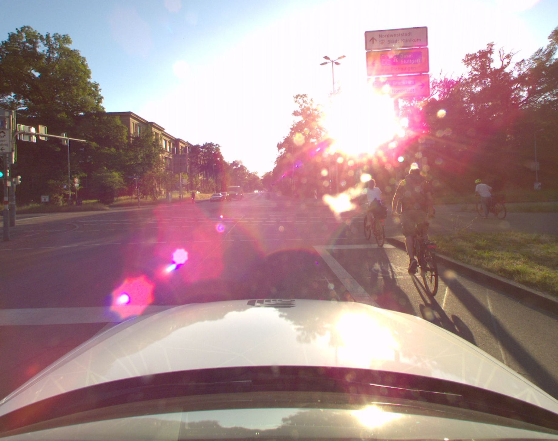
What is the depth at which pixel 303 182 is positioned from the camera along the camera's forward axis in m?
48.6

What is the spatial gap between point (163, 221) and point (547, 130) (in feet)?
163

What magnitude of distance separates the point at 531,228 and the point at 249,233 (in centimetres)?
869

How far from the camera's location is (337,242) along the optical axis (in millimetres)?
8510

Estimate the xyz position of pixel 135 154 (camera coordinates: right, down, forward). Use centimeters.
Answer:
(-2141, -963, 4201)

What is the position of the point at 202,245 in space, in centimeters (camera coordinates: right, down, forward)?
(-217, 67, 831)

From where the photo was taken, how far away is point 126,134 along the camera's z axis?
51.4 metres

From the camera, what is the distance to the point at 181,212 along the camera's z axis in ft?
70.6

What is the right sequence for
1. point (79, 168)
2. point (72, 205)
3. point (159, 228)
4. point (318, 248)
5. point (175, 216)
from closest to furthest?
point (318, 248), point (159, 228), point (175, 216), point (72, 205), point (79, 168)

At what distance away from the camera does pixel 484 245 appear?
6.83m

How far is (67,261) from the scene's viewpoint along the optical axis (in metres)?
6.66

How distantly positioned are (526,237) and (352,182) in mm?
36239

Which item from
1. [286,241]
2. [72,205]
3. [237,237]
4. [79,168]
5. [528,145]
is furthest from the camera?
[79,168]

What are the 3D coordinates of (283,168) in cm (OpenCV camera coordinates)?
(63, -930, 5242)

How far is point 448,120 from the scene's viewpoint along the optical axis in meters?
38.0

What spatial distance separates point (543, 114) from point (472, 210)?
1379 inches

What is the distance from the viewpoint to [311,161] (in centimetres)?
4376

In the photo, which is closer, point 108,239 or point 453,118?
point 108,239

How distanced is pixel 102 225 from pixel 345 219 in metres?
12.6

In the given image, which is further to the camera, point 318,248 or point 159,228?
point 159,228

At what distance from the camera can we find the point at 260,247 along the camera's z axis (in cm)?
790

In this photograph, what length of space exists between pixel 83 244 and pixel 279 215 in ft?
32.6

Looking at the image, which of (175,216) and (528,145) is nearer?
(175,216)
